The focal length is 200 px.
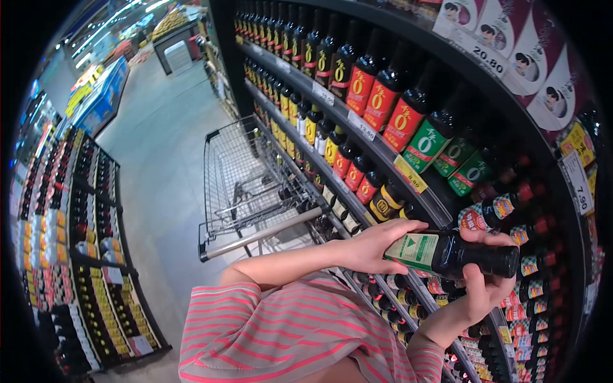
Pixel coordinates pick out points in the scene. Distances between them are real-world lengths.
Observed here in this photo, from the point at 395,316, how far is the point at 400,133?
1.062 m

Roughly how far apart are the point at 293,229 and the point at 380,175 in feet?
3.386

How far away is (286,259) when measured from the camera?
32.0 cm

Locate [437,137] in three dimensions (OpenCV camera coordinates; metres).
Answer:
(0.227, -0.115, 0.281)

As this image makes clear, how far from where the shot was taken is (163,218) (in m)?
1.499

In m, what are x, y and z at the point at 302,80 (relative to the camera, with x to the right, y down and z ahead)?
(-0.023, -0.365, 0.504)

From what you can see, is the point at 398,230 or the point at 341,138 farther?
the point at 341,138

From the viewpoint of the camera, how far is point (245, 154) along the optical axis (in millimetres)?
1193

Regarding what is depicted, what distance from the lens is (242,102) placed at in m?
1.114

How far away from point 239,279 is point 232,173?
38.41 inches

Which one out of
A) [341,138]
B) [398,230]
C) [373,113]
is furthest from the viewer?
[341,138]

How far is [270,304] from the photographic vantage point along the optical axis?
25.2 cm

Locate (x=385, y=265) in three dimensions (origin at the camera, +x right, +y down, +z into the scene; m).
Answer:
(0.121, 0.101, 0.285)

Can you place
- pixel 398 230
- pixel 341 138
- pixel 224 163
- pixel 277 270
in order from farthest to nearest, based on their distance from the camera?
1. pixel 224 163
2. pixel 341 138
3. pixel 277 270
4. pixel 398 230

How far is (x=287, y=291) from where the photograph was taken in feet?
1.003

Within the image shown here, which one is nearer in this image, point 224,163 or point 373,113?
point 373,113

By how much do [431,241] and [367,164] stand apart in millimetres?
362

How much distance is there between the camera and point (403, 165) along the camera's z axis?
0.386 metres

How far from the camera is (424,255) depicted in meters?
0.218

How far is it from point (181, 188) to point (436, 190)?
6.290 ft

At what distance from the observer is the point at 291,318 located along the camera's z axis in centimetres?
22.7

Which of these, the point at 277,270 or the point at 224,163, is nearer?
the point at 277,270

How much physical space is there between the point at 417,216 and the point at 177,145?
7.583ft
